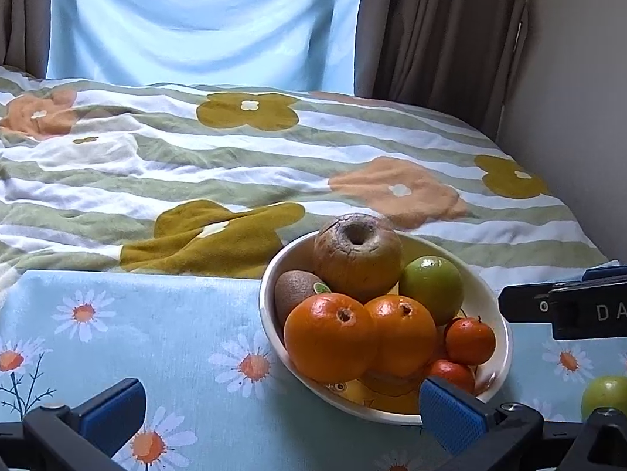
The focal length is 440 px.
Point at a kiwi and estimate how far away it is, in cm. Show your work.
Pixel: (296, 285)
Opposite edges: (275, 305), (315, 274)
Span in pixels = √((315 - 275)² + (305 - 274)²) = 51 px
True span ≈ 3.8 cm
Distance from the camera = focal length × true span / span in pixels = 440 × 3.8 / 51 = 32.8 cm
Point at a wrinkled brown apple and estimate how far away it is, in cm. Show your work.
Pixel: (358, 253)
Opposite edges: (315, 237), (399, 272)
Span in pixels = √((399 - 315)² + (272 - 237)²) = 91 px
True span ≈ 6.9 cm
Distance from the camera = focal length × true span / span in pixels = 440 × 6.9 / 91 = 33.4 cm
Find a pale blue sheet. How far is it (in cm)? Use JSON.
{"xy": [218, 2], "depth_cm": 125.7}
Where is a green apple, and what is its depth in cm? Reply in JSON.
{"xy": [430, 280], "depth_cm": 31.8}
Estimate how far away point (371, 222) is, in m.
0.334
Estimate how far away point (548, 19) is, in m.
0.993
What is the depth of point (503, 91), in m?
1.272
